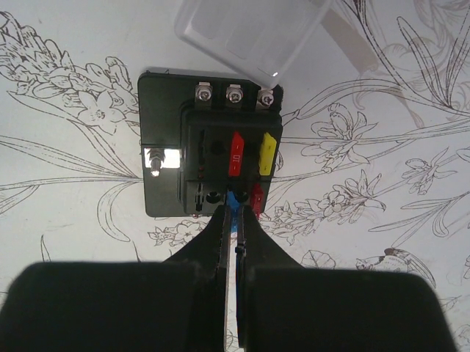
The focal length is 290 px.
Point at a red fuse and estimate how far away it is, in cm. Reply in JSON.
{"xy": [236, 154], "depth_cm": 13.5}
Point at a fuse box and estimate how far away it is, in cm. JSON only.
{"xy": [206, 147], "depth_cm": 13.7}
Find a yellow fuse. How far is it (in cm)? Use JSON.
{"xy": [268, 153], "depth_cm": 13.6}
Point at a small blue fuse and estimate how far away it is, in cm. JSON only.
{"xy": [232, 201], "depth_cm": 14.7}
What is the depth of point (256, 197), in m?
0.151
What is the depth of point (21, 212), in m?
0.164
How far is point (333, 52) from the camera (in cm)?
14.3
